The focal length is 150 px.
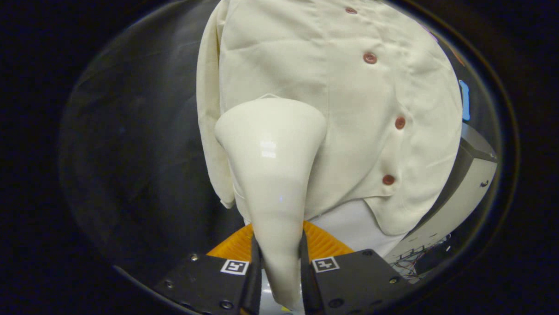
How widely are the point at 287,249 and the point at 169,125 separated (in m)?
0.44

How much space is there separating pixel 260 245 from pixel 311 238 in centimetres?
4.1

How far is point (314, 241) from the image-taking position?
0.09 m

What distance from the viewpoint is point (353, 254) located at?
0.06 m

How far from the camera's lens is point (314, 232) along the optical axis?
0.11 metres

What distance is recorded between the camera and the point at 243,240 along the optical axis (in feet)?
0.32

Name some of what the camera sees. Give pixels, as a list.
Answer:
- hanging shirt (352, 94)
- garment steamer (271, 173)

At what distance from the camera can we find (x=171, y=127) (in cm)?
33.2

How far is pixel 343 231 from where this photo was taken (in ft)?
0.56

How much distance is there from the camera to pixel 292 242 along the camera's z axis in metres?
0.10

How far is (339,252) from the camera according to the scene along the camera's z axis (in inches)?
2.89

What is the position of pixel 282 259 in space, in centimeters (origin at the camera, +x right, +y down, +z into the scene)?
(0.2, 9.3, 9.1)

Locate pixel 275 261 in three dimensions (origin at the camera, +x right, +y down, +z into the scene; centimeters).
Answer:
(-0.4, 9.6, 9.0)
